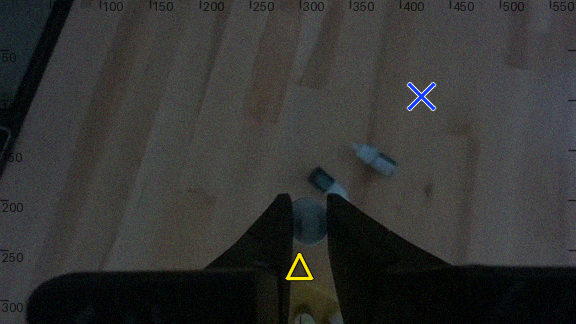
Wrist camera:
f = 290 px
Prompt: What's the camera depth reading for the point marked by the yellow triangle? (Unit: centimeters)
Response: 29.4 centimeters

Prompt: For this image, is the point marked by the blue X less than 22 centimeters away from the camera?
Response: nope

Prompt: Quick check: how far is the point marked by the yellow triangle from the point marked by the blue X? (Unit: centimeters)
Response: 22.9 centimeters

